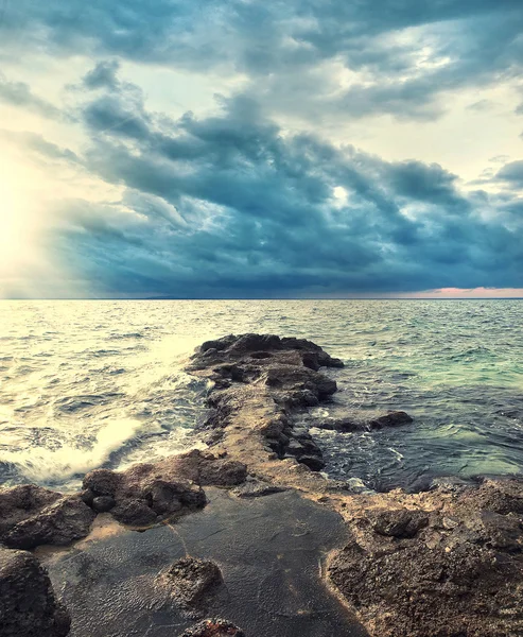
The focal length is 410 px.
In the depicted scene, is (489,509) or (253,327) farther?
(253,327)

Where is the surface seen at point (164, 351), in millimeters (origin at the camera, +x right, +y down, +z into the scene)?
(-8000, 2769, 33938)

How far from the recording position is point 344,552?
5.67m

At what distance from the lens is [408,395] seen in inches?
755

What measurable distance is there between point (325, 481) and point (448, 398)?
12.0m

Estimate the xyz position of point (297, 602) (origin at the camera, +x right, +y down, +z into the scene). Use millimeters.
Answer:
(428, 3367, 4859)

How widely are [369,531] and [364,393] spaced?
13.9 meters

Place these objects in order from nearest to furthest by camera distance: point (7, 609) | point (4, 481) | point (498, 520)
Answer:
point (7, 609)
point (498, 520)
point (4, 481)

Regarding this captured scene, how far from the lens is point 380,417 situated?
1477cm

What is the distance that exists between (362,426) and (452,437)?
2885mm

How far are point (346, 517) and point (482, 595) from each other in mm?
2567

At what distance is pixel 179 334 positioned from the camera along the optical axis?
156ft

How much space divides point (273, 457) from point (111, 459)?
491 centimetres

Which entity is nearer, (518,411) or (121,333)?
(518,411)

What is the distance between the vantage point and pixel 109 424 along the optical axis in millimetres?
14977

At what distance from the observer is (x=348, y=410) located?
55.1 feet

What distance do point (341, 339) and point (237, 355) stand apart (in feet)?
62.9

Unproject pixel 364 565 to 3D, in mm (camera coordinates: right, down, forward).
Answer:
(1336, 3202, 5316)

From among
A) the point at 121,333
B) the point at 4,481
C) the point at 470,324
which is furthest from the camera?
the point at 470,324

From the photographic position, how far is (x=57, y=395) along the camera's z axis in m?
18.9

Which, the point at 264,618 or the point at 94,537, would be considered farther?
the point at 94,537

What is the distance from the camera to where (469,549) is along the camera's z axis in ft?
16.9

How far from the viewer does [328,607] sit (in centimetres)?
480
